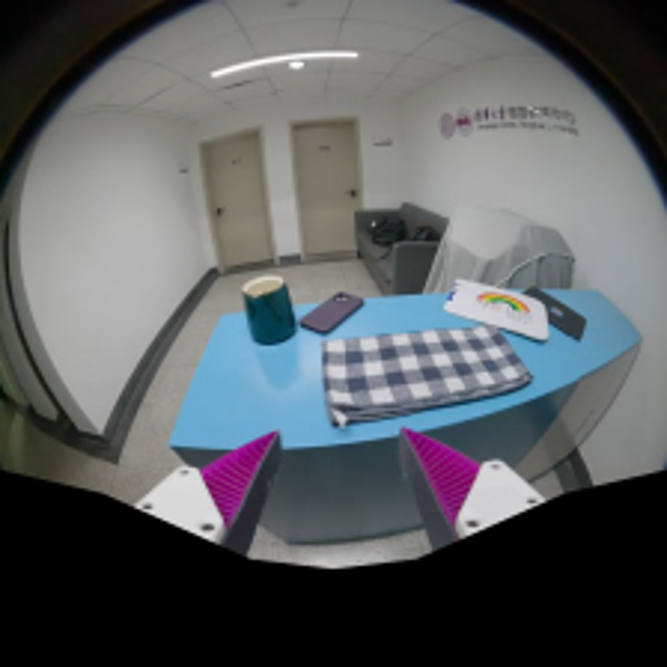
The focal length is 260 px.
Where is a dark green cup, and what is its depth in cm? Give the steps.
Position in the image: (266, 308)
Edge pixels: (249, 314), (290, 306)
Size in the image = √((290 − 249)² + (314 − 306)²) = 42 px
Actual size ≈ 8.4 cm
Distance = focal length × actual size / size in the image = 260 × 8.4 / 42 = 52.0 cm
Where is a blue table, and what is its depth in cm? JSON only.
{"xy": [245, 394], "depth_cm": 42.0}
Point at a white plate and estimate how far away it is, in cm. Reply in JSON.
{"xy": [513, 305], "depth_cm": 58.3}
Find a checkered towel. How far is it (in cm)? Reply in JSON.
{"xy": [424, 367], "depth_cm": 43.0}
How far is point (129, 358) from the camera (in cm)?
168.2
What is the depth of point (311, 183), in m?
3.260
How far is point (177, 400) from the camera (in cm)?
163.7
